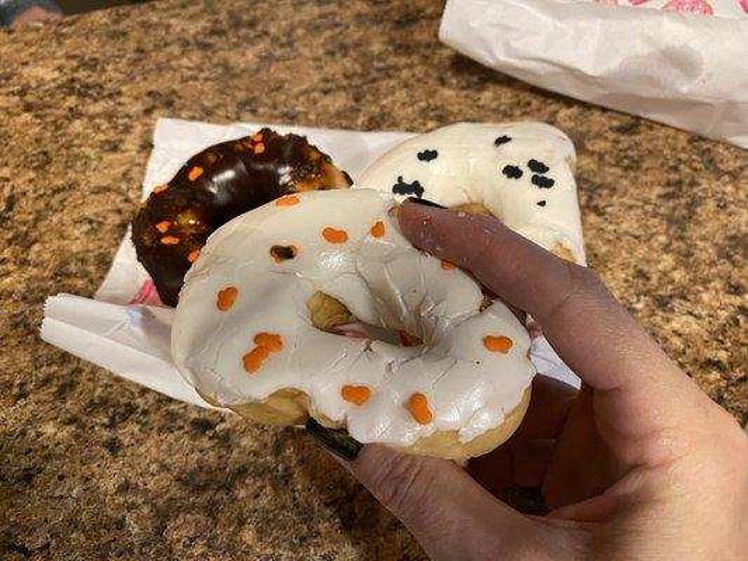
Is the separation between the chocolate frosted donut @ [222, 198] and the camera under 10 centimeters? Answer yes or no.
No.

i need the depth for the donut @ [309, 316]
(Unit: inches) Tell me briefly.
The camera sees the donut @ [309, 316] at a depth of 11.0 inches.

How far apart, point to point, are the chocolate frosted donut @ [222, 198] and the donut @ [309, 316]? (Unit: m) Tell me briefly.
Going straight from the chocolate frosted donut @ [222, 198] to the donut @ [309, 316] covers 0.092 meters.

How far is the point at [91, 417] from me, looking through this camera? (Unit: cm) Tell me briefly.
Measured from the camera, the point at [91, 417] is 34.3 centimeters away.

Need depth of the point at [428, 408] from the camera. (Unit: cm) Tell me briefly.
Measured from the camera, the point at [428, 408] is 25.4 centimeters away.

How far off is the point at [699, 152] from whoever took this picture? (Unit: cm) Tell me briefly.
The point at [699, 152] has a depth from the camera of 42.3 centimeters.

